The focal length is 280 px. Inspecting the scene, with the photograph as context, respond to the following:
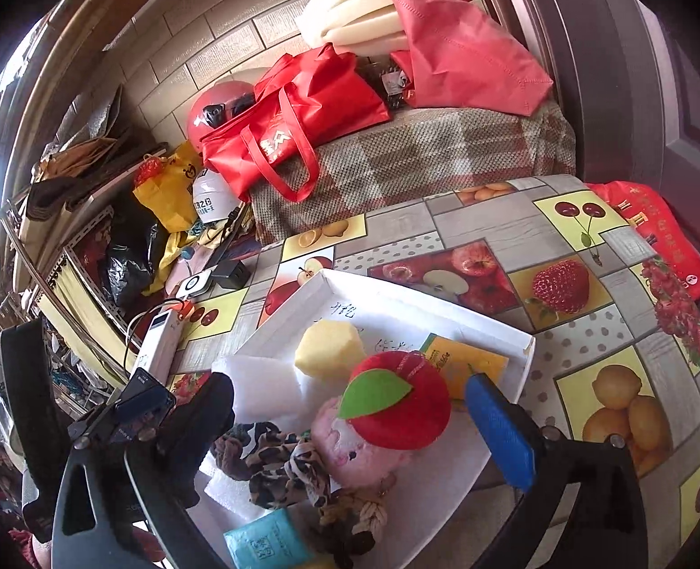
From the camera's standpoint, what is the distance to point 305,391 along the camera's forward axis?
0.247 m

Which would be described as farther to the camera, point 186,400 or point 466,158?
point 466,158

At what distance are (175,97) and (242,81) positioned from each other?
1.171 ft

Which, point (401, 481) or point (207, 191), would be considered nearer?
point (401, 481)

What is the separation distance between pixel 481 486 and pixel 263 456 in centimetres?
15.9

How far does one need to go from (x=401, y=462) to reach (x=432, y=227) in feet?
1.034

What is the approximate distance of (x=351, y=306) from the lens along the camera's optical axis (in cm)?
31.8

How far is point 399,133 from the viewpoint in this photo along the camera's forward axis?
456 millimetres

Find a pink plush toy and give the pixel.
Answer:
(362,453)

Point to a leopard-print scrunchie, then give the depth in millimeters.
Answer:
(285, 470), 152 millimeters

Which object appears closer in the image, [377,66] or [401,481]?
[401,481]

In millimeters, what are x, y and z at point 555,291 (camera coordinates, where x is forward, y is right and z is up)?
(227, 212, -5)

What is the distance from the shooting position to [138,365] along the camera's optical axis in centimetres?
33.9

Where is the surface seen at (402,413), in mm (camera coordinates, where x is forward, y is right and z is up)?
(139, 29, -71)

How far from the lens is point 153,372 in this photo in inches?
12.99

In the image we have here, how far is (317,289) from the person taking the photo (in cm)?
32.8

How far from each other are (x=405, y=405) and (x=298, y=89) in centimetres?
52.7

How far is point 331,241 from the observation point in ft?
1.476

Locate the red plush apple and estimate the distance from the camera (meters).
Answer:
[404,405], 0.140 meters

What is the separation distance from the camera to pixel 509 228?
31.6 cm
